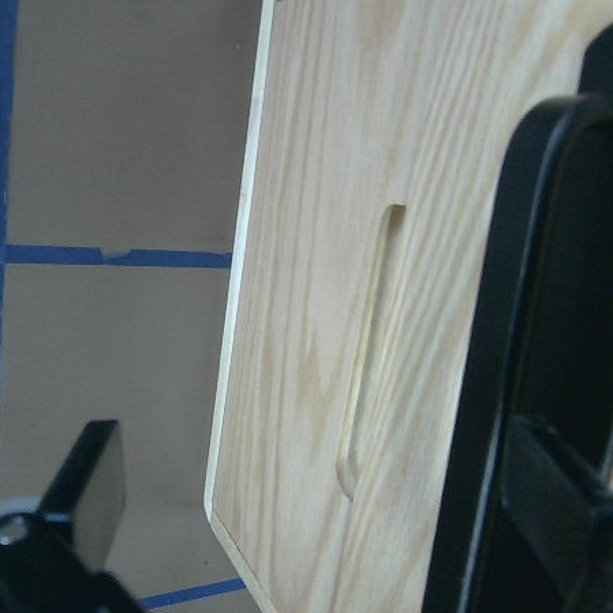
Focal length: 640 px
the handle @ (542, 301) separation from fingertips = 2.5 inches.
